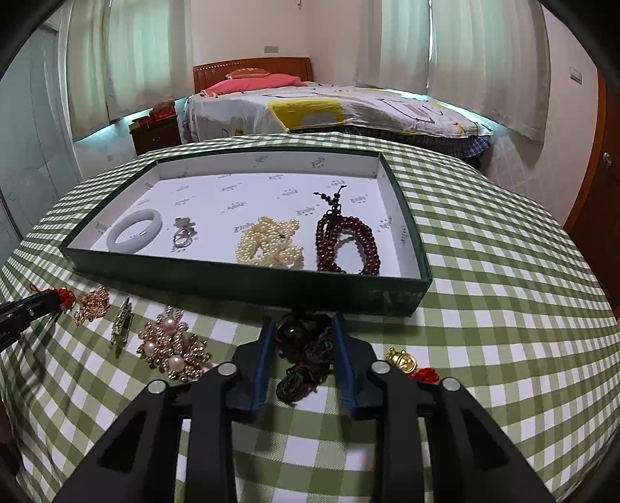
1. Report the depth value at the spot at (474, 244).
18.9 cm
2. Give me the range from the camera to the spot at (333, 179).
27.1 cm
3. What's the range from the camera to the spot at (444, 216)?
22.2 cm
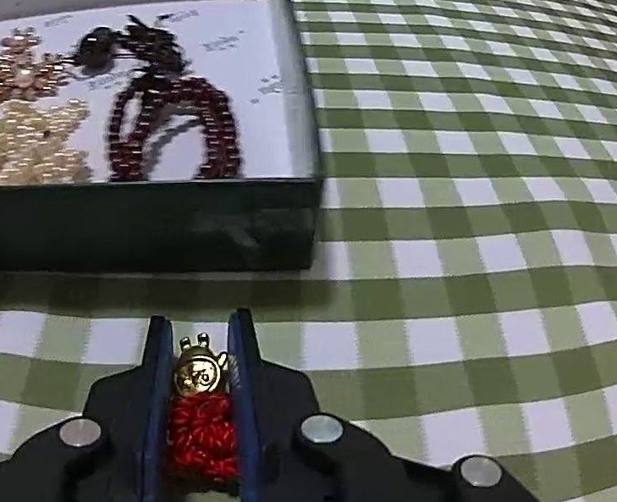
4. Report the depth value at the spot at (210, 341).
12.8 cm
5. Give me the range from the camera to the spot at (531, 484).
11.1 cm
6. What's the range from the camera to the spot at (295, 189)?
12.5 cm
